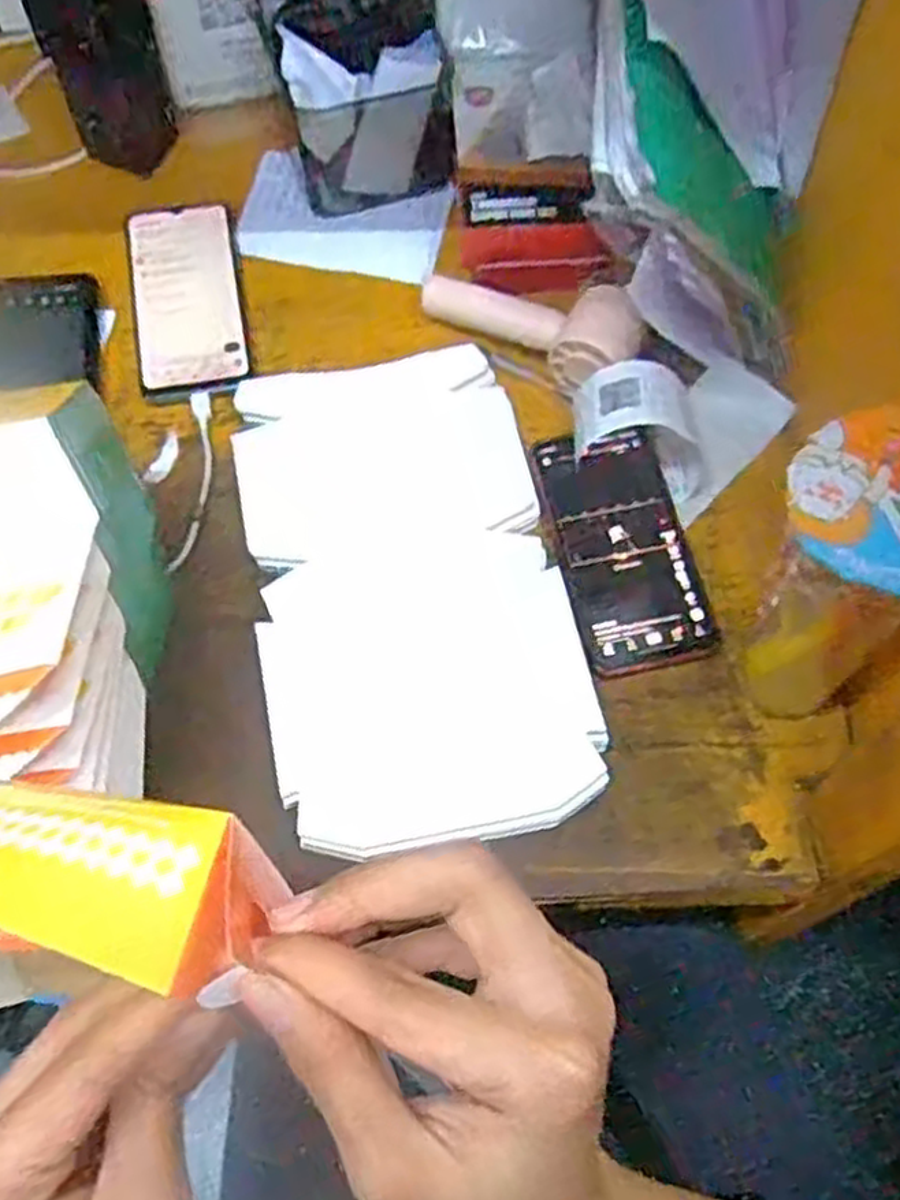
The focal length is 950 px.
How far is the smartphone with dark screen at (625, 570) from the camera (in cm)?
57.9
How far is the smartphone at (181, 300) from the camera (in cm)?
64.6
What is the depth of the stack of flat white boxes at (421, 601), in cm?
57.0
